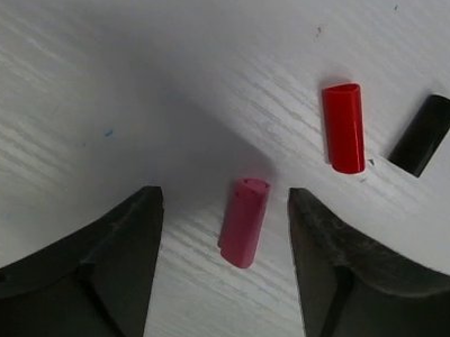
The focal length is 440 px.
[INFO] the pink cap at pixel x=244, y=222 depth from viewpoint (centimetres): 16
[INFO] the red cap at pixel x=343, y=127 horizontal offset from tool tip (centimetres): right 4
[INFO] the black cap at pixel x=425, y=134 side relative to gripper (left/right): right
